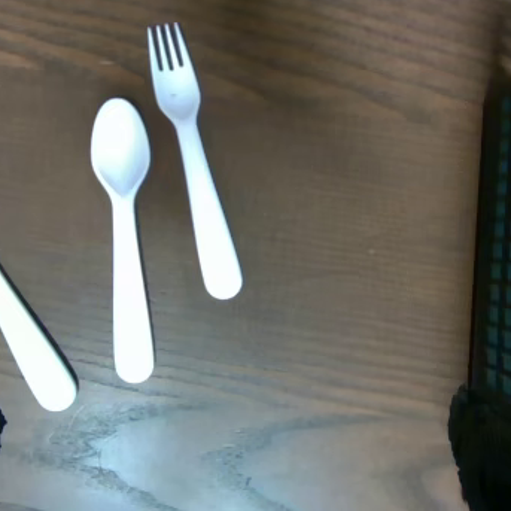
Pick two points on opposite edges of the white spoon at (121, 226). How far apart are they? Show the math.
Real span ≈ 16.1 cm
Opposite edges: (119, 98), (125, 380)
Span in the image = √((125 - 119)² + (380 - 98)²) = 282 px
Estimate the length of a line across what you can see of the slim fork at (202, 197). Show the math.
Real span ≈ 16.5 cm
Opposite edges: (160, 26), (228, 298)
Span in the image = √((228 - 160)² + (298 - 26)²) = 280 px
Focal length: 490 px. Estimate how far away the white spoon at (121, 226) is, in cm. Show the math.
Depth = focal length · real span / span in the image = 490 · 16.1 / 282 = 28.0 cm
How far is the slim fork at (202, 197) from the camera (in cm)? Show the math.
Depth = focal length · real span / span in the image = 490 · 16.5 / 280 = 28.9 cm
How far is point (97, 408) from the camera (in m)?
0.28
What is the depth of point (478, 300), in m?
0.29
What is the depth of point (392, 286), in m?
0.29
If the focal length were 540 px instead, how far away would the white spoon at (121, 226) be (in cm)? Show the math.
Depth = focal length · real span / span in the image = 540 · 16.1 / 282 = 30.8 cm
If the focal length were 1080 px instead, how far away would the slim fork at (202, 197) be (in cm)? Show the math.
Depth = focal length · real span / span in the image = 1080 · 16.5 / 280 = 63.6 cm
